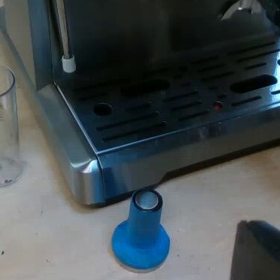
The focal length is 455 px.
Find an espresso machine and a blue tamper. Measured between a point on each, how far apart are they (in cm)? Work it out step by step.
Espresso machine: pixel (155, 79), depth ≈ 48.5 cm
Blue tamper: pixel (141, 233), depth ≈ 36.7 cm
Offset across the image ≈ 14.7 cm
Depth offset = 48.5 - 36.7 = 11.8 cm
Total distance = √(offset across the image² + depth offset²) = √(14.7² + 11.8²) = 18.9 cm
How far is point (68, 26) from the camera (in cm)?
43.2
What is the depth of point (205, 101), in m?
0.46
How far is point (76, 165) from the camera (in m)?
0.40
